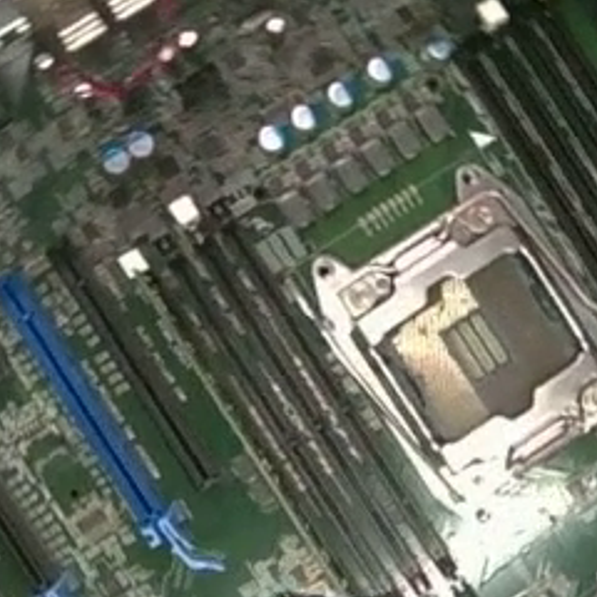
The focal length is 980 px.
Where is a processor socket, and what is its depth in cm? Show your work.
Pixel: (471, 332)
Endpoints: (413, 235), (548, 453)
Apparent span = sqrt((548 - 413)**2 + (453 - 235)**2) = 256 px
True span ~ 8.2 cm
Distance = focal length * true span / apparent span = 980 * 8.2 / 256 = 31.4 cm
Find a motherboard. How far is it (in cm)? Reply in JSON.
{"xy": [371, 304], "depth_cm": 31.1}
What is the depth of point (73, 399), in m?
0.304
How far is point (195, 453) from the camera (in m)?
0.306
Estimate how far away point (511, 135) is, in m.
0.319
